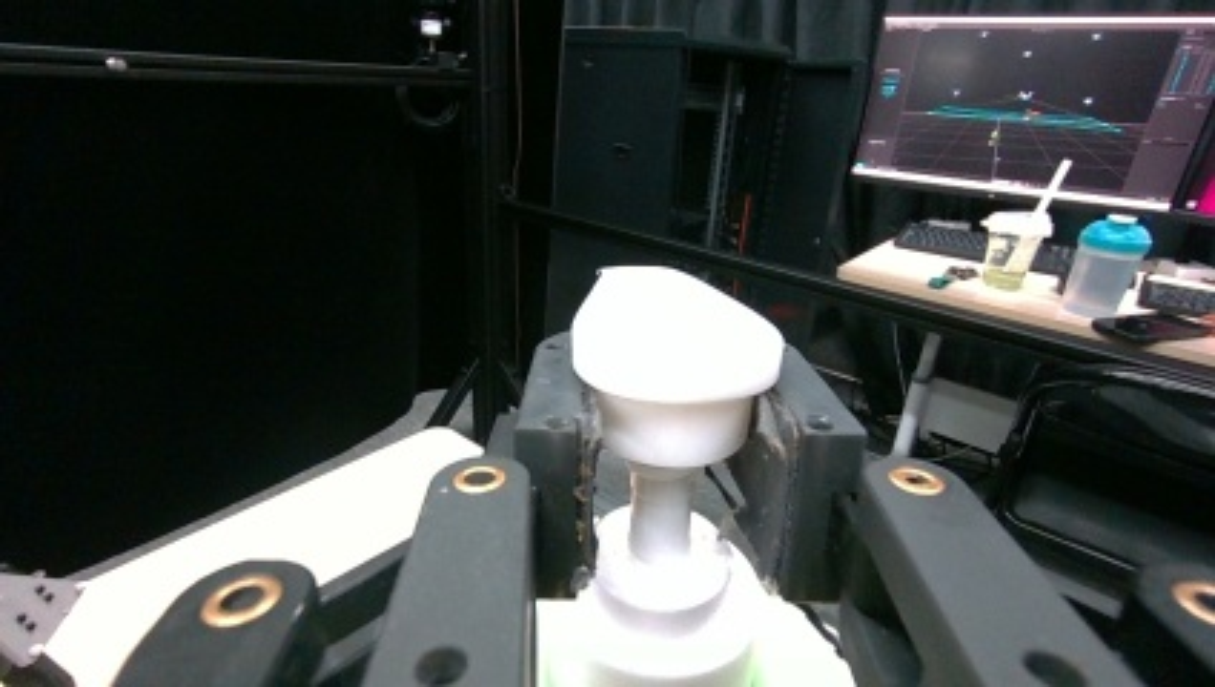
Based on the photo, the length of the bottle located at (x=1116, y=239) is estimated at 16.3 cm.
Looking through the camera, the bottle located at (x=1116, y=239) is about 94.3 cm away.
